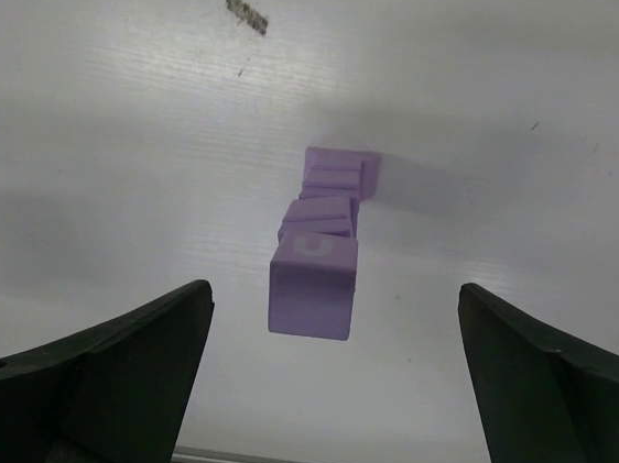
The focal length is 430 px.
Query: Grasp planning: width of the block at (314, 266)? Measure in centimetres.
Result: 3.0 centimetres
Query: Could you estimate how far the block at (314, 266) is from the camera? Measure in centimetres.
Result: 15.1 centimetres
